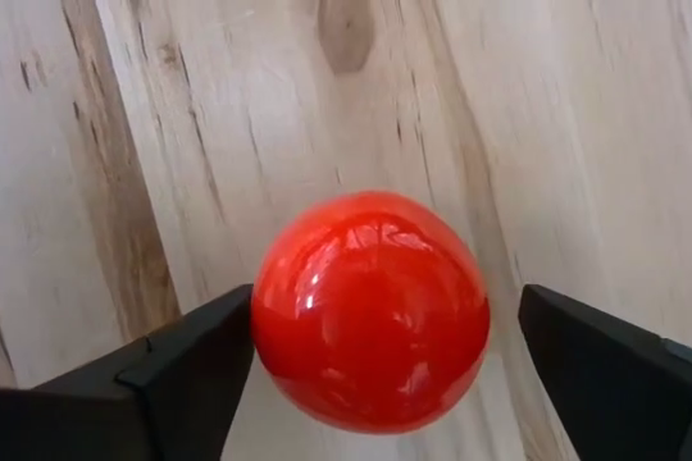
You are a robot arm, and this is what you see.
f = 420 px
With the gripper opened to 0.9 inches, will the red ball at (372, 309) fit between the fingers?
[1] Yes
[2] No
2
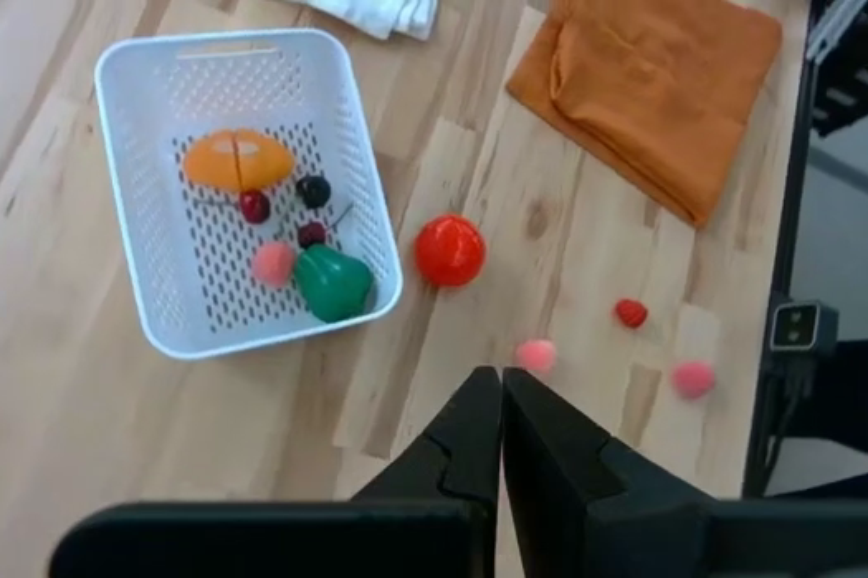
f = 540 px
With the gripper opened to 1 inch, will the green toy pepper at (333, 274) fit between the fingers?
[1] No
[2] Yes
1
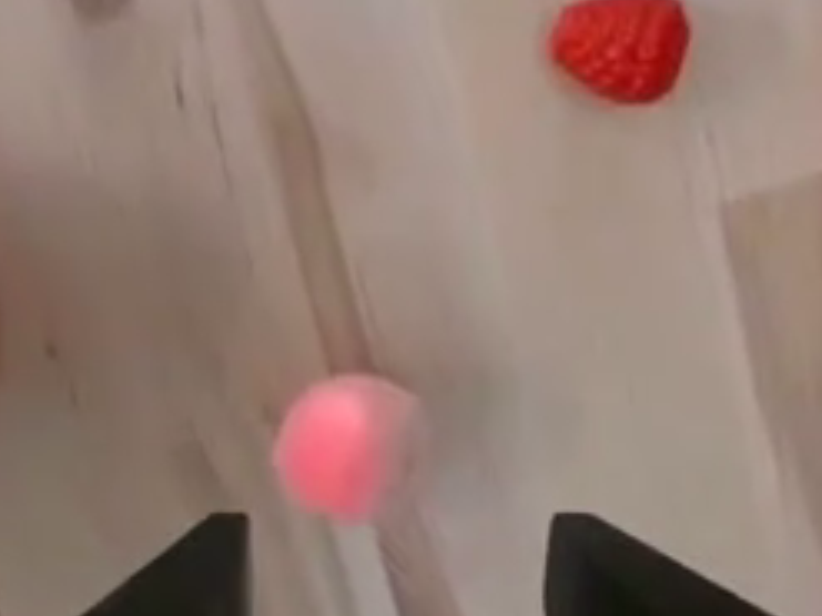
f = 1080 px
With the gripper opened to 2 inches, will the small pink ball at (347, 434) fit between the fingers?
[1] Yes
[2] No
1
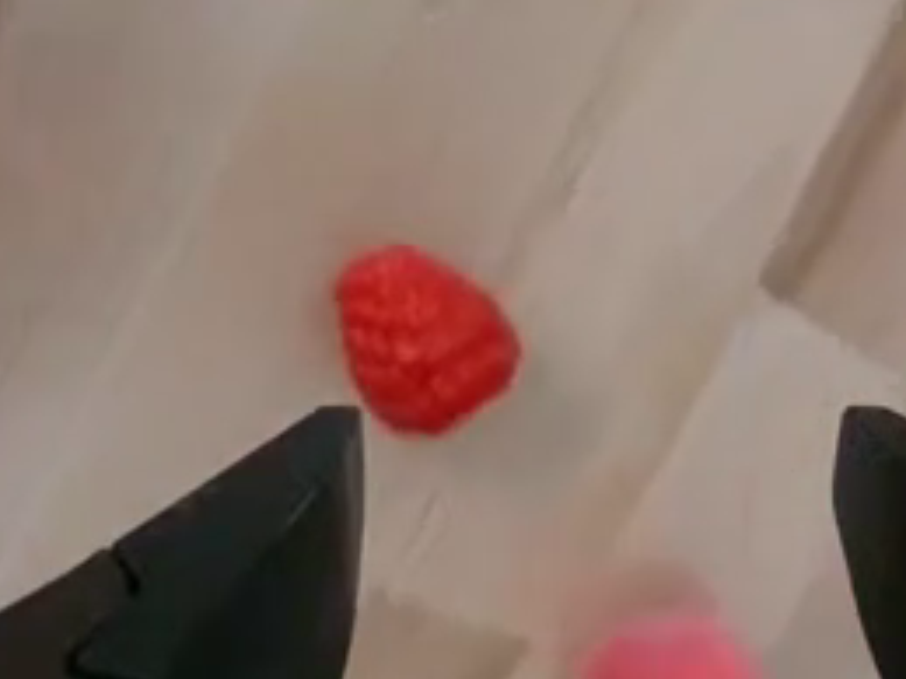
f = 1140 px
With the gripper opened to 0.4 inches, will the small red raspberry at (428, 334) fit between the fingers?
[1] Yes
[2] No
2
